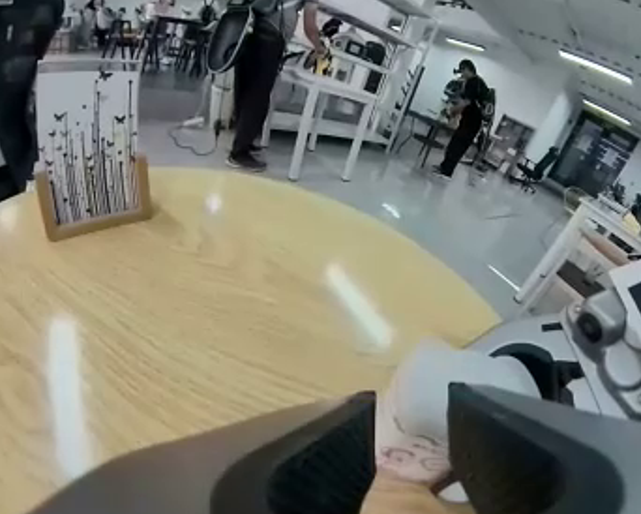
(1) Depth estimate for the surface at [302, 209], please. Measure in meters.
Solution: 0.374 meters
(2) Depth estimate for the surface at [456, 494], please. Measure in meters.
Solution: 0.121 meters
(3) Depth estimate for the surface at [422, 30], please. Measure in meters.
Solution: 2.935 meters
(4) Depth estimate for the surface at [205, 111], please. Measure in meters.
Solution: 2.832 meters
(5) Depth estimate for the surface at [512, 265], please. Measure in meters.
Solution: 2.002 meters
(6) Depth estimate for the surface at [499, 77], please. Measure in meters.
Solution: 4.058 meters
